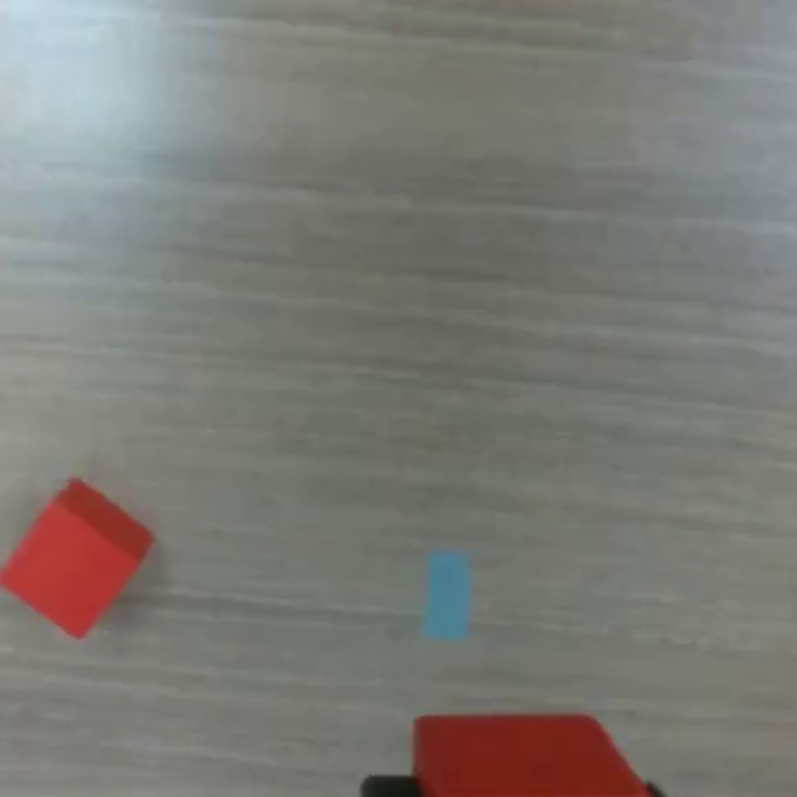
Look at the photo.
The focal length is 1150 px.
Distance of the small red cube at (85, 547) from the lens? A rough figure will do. 27 cm
